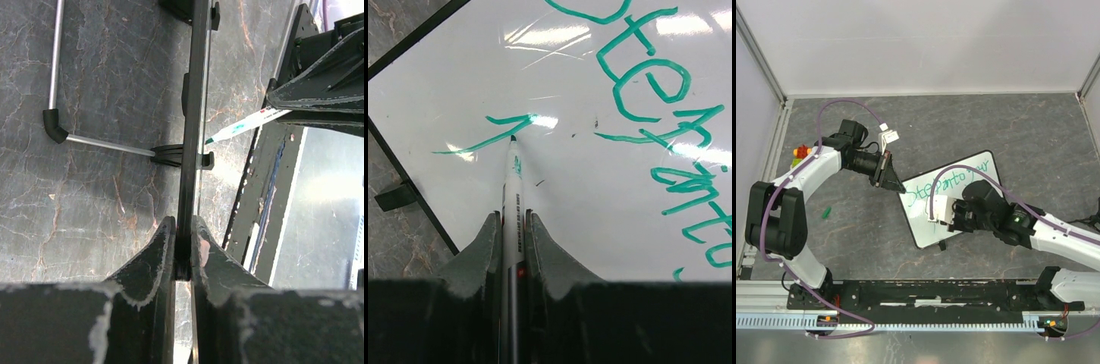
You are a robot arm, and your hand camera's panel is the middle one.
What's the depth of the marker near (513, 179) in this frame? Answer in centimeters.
15.7 cm

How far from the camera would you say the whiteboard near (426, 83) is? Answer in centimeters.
18.3 cm

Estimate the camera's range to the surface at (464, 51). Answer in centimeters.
17.2 cm

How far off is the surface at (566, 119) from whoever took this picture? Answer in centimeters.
17.8 cm

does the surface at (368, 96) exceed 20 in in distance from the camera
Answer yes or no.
No

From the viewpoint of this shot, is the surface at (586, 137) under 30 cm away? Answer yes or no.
Yes

